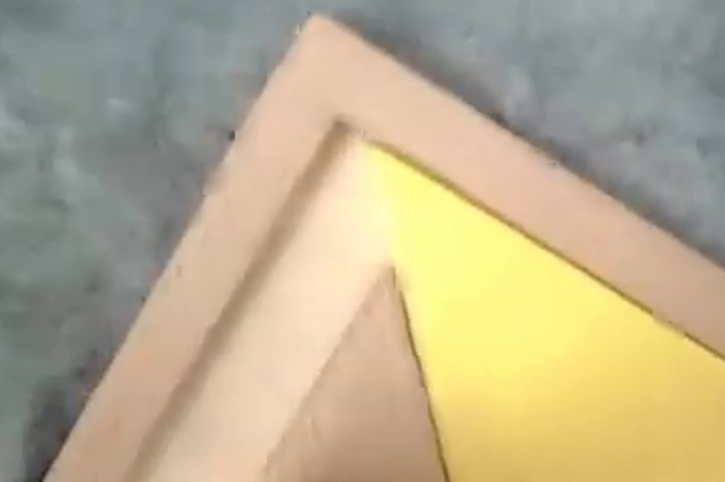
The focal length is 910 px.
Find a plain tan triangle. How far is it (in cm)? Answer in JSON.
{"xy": [356, 452], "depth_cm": 13.1}
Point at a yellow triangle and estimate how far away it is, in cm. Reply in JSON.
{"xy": [619, 462], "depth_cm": 12.6}
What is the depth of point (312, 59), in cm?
11.7
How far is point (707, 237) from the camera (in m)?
0.13
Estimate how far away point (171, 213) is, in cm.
12.8
